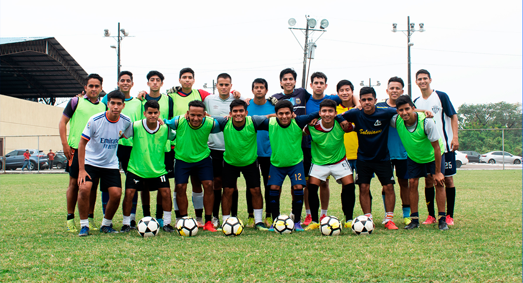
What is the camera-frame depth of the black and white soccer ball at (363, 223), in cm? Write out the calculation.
Edges: (351, 225), (374, 225)
Actual span across the line of sight ≈ 27.7 cm
Span in pixels = 374 - 351 = 23 px
Focal length ≈ 390 px
Depth = focal length * actual span / span in pixels = 390 * 27.7 / 23 = 469.7 cm
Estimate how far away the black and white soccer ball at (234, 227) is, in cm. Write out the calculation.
Edges: (221, 226), (243, 226)
Actual span across the line of sight ≈ 27.0 cm
Span in pixels = 243 - 221 = 22 px
Depth = focal length * actual span / span in pixels = 390 * 27.0 / 22 = 478.6 cm
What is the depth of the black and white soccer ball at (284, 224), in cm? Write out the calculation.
Edges: (272, 224), (294, 224)
Actual span across the line of sight ≈ 27.6 cm
Span in pixels = 294 - 272 = 22 px
Depth = focal length * actual span / span in pixels = 390 * 27.6 / 22 = 489.3 cm
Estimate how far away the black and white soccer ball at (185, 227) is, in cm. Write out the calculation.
Edges: (176, 226), (197, 226)
Actual span across the line of sight ≈ 26.9 cm
Span in pixels = 197 - 176 = 21 px
Depth = focal length * actual span / span in pixels = 390 * 26.9 / 21 = 499.6 cm
